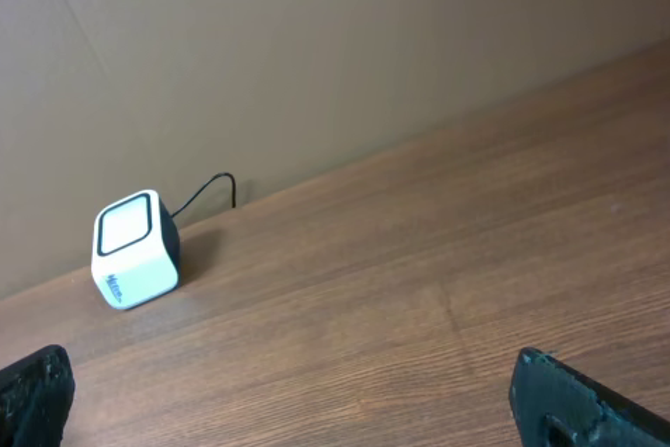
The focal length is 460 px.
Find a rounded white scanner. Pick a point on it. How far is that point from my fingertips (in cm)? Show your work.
Where the fingertips would meet: at (291, 368), depth ≈ 9.5 cm
Rounded white scanner: at (135, 259), depth ≈ 50.1 cm
Forward = object depth - fingertip depth = 50.1 - 9.5 = 40.6 cm
Right of the fingertips ≈ -17.2 cm
Down from the fingertips ≈ 2.9 cm
Total distance = √(forward² + right² + down²) = √(40.6² + (-17.2)² + 2.9²) = 44.2 cm
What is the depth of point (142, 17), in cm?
55.6
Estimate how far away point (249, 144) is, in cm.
62.9
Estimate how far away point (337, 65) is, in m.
0.584
